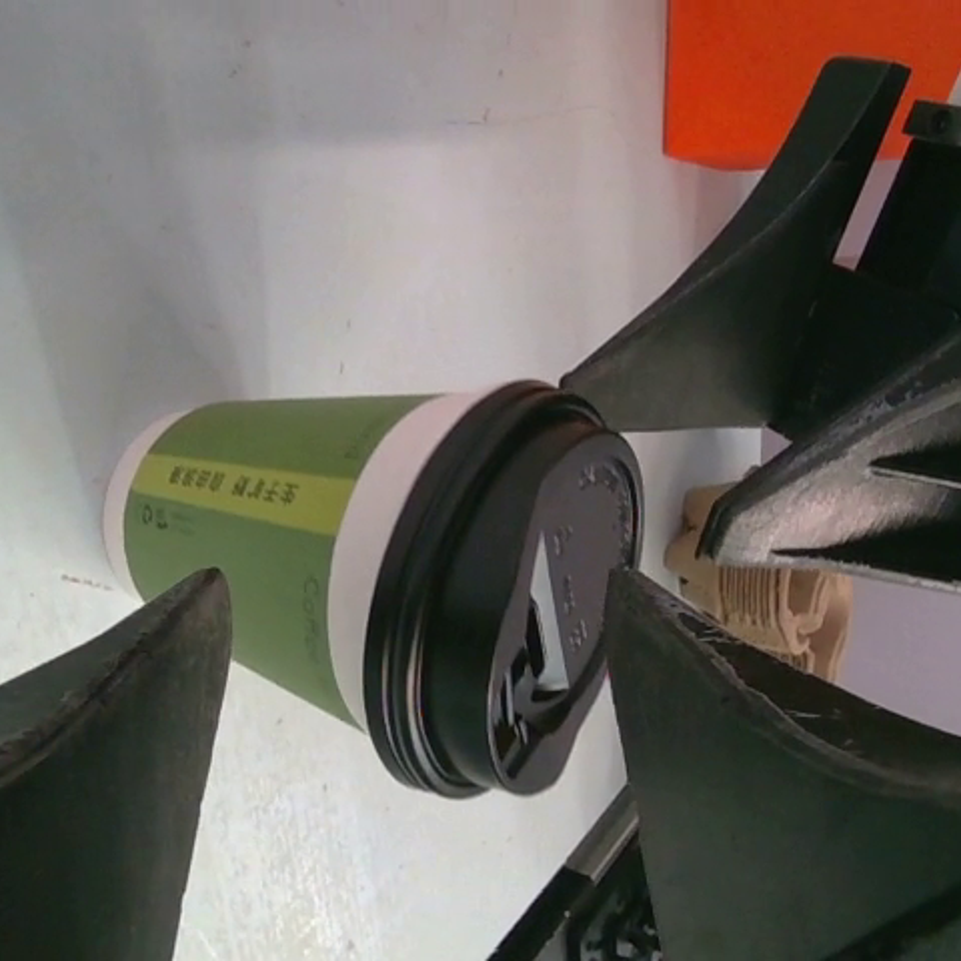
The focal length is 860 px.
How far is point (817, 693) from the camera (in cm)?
9.0
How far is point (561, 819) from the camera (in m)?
0.48
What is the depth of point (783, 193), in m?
0.22
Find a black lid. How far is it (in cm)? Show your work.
Pixel: (517, 525)
Edges: (444, 793), (557, 390)
Apparent size = √((557 − 444)² + (793 − 390)²) = 419 px
Actual size ≈ 8.1 cm
Distance from the camera = focal length × actual size ÷ apparent size = 860 × 8.1 ÷ 419 = 16.6 cm
